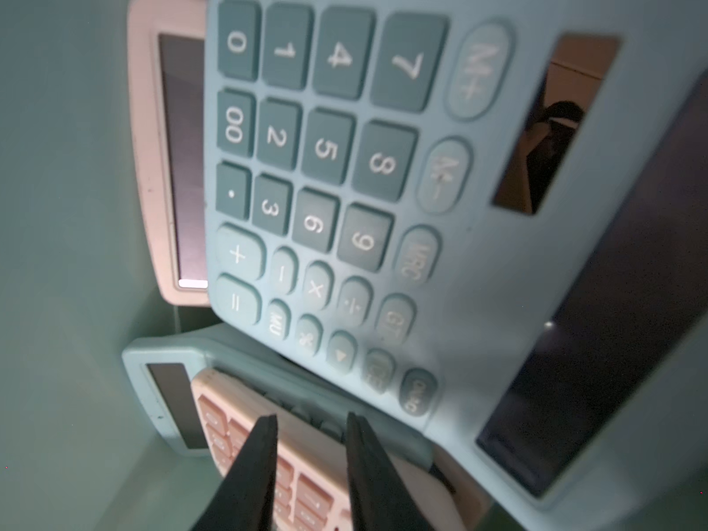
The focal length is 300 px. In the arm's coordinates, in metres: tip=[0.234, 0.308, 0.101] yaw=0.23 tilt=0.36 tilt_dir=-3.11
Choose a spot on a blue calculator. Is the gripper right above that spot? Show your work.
Blue calculator: pixel (343, 184)
Where the gripper would land: (334, 387)
Gap right in the image ≈ 0.000 m
Gap up in the image ≈ 0.069 m
Image right, in the arm's axes = (cos(yaw), sin(yaw)) = (cos(0.23), sin(0.23)) = (0.974, 0.228)
Image up, in the arm's axes = (-sin(yaw), cos(yaw)) = (-0.228, 0.974)
Move = gap right * image right + gap up * image up = 0.000 * (0.974, 0.228) + 0.069 * (-0.228, 0.974) = (-0.016, 0.067) m
Target = tip + move = (0.234, 0.308) + (-0.016, 0.067) = (0.218, 0.375) m
Distance to move = sqrt((-0.016)^2 + 0.067^2) = 0.069 m
Lined up (within 0.02 m)? 0.069 >= 0.02, so no
